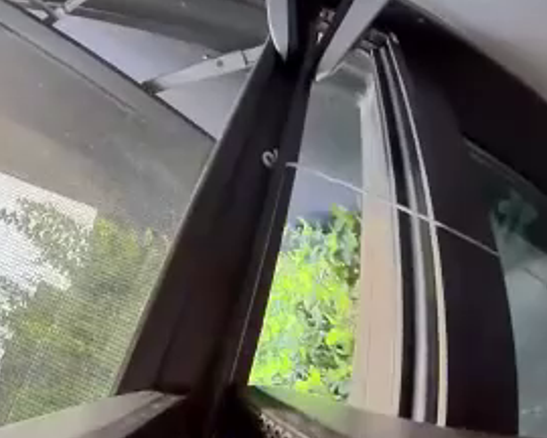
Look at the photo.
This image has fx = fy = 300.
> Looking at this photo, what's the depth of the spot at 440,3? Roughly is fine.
about 371mm
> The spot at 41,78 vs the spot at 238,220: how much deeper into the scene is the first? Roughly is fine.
about 283mm
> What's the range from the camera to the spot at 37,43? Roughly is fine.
about 408mm
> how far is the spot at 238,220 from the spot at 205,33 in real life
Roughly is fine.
about 438mm
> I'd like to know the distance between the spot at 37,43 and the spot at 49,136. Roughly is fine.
about 203mm
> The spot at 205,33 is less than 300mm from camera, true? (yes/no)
no
